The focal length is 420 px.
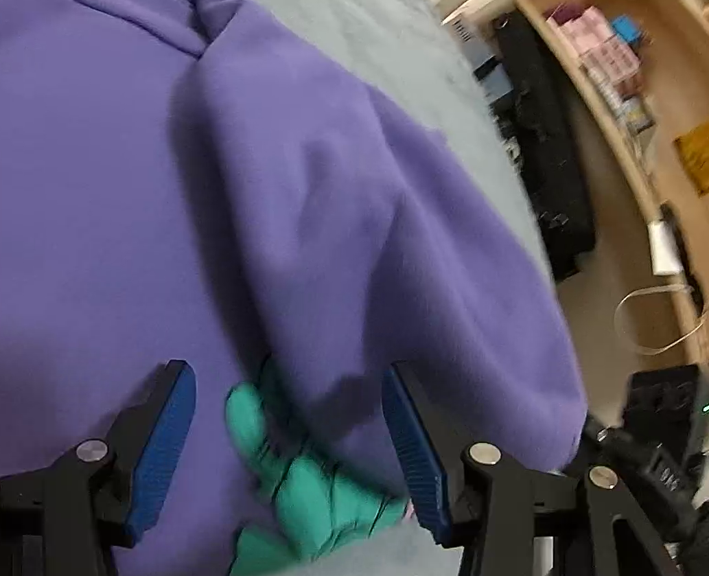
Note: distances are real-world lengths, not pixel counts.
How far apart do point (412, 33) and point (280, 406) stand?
69.5 centimetres

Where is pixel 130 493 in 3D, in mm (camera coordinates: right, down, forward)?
(-38, 38, 62)

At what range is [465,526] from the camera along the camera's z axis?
0.222ft

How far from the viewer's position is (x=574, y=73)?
37.03 inches

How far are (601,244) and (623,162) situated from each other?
1.087 feet

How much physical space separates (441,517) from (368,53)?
502 millimetres

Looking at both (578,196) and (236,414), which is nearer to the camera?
(236,414)

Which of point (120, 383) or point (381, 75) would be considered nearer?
point (120, 383)

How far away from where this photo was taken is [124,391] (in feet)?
0.348

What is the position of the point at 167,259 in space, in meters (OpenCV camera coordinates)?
(-0.061, -0.009, 0.130)

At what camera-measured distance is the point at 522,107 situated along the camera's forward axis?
103.9cm

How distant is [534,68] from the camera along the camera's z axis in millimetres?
1013

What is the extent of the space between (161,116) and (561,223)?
3.465 ft

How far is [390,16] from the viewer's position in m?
0.585

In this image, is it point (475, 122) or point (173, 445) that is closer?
point (173, 445)

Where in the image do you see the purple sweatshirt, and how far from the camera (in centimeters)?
(12,211), 9.3 centimeters

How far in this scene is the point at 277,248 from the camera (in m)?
0.130

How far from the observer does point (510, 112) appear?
110.2 centimetres
